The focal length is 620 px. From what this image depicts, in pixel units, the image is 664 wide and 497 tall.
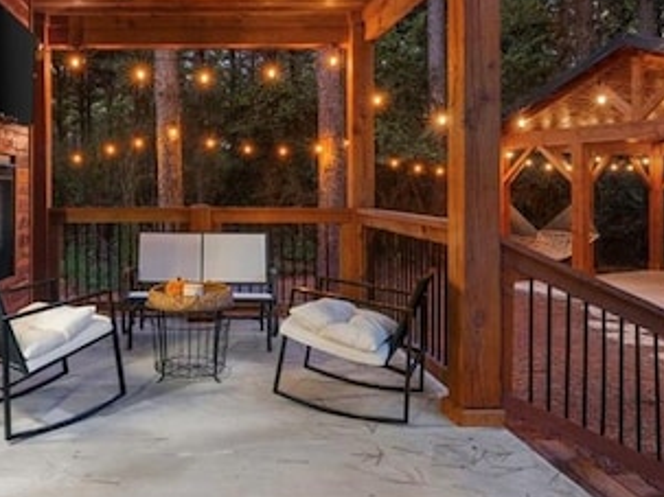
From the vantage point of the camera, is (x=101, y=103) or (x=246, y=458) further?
(x=101, y=103)

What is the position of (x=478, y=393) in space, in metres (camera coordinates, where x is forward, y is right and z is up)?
(3.55, 0.72, -0.74)

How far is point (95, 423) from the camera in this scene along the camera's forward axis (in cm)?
309

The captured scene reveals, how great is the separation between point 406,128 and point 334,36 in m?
7.59

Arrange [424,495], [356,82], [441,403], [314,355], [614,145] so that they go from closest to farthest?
[424,495]
[441,403]
[314,355]
[356,82]
[614,145]

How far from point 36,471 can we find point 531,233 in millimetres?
9868

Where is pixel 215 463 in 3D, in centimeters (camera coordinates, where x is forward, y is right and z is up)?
(276, -53, -94)

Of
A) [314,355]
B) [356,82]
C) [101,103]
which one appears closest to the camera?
[314,355]

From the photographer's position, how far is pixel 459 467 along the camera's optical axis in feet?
9.78

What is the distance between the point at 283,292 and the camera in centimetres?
757

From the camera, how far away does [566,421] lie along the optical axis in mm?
3504

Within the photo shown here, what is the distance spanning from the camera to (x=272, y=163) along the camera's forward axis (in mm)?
13059

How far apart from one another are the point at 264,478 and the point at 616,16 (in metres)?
14.4

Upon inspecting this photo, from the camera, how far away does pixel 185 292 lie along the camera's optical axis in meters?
3.90

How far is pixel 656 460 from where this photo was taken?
10.5 ft

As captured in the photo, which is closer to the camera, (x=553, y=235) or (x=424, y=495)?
(x=424, y=495)

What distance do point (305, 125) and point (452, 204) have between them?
9882 millimetres

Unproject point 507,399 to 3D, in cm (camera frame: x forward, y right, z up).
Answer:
(364, 88, -79)

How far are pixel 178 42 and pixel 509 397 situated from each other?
13.1 ft

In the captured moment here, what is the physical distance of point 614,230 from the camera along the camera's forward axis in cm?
1357

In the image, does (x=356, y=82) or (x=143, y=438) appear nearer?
(x=143, y=438)

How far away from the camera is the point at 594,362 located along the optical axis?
6206 millimetres

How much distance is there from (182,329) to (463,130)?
115 inches
